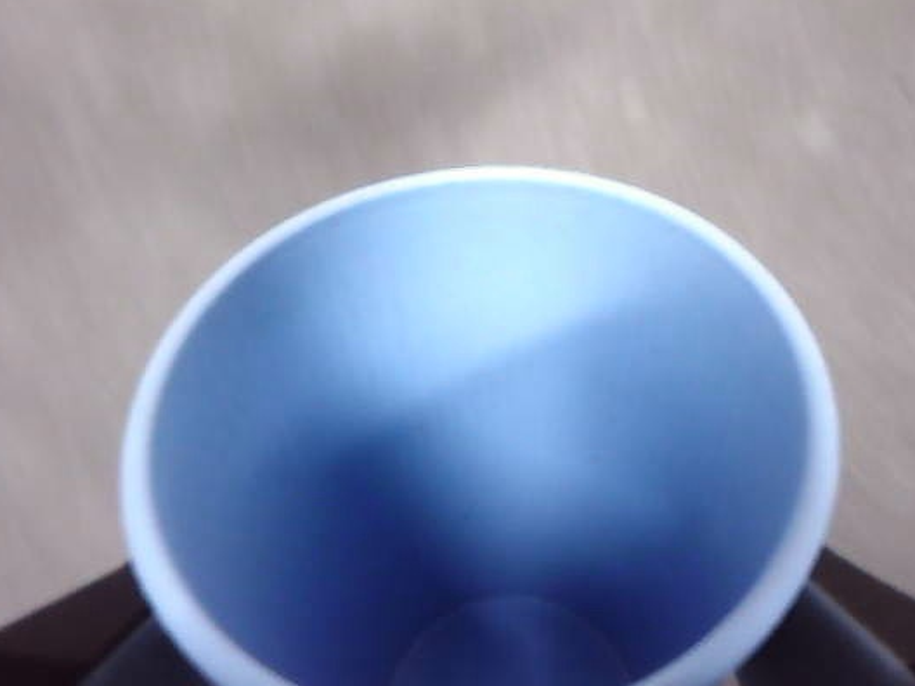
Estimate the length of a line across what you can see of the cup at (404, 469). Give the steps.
Physical size: about 7.0 cm
Opposite edges: (122, 469), (836, 469)
Size in the image = 836 - 122 = 714 px
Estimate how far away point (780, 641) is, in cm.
9.7
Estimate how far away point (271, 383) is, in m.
0.10
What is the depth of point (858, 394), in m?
0.25
